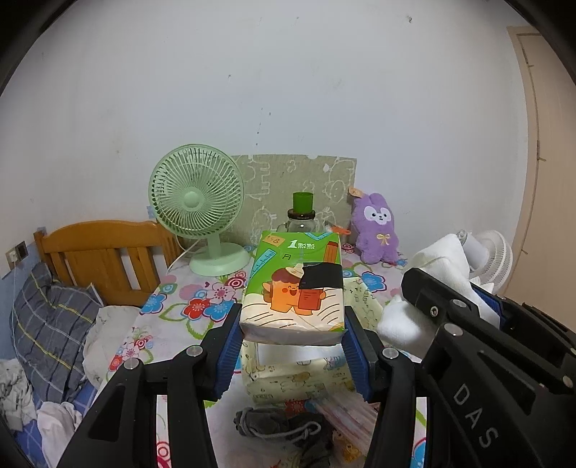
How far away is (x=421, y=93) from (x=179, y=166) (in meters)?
0.78

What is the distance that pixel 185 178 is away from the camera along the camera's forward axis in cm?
39.1

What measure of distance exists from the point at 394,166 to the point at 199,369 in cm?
74.6

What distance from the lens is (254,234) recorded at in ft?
2.29

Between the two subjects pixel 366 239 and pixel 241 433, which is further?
pixel 366 239

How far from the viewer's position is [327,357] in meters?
0.22

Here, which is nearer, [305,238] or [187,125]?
[305,238]

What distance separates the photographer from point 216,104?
0.51m

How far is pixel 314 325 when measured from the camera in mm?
99

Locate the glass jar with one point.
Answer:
(300, 225)

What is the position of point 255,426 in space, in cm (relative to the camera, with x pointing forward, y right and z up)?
(18.1, -3.7, -18.8)

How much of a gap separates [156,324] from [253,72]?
2.246 ft

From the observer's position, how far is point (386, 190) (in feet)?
2.18

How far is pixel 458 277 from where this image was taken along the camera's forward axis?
8.9 cm

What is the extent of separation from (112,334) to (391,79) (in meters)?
1.10

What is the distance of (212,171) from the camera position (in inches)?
15.69

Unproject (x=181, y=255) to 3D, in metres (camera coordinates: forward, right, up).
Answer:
(0.632, -0.337, -0.012)

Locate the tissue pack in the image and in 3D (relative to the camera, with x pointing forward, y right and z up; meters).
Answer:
(293, 288), at (0.113, 0.002, -0.019)

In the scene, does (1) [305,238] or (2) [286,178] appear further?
(2) [286,178]
